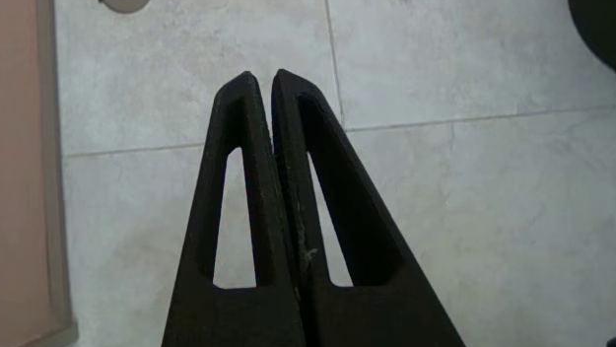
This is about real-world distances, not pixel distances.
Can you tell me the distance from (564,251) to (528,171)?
0.292ft

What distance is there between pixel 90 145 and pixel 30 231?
0.142 m

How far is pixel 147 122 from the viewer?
65.2 centimetres

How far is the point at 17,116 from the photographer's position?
1.681 ft

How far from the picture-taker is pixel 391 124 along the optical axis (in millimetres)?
699

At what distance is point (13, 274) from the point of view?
0.481m

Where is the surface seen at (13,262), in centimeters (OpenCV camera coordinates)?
(-23.2, 7.1, 48.2)

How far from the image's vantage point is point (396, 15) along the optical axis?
2.349ft

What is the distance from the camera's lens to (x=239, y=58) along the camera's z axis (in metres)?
0.682

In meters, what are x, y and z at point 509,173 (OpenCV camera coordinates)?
(0.207, -0.001, 0.713)

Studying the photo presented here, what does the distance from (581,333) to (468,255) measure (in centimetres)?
13.4

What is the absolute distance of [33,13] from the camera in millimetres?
566

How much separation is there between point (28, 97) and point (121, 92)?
0.127 meters

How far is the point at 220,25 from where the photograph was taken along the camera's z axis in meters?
0.681

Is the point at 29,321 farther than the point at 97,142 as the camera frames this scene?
No

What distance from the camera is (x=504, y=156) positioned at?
28.14 inches

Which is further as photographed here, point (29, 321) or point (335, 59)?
point (335, 59)

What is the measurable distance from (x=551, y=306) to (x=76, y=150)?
0.511 meters

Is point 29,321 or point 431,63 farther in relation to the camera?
point 431,63

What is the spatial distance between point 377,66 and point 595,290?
1.045ft

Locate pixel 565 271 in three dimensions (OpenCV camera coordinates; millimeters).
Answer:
(259, 99, 710)
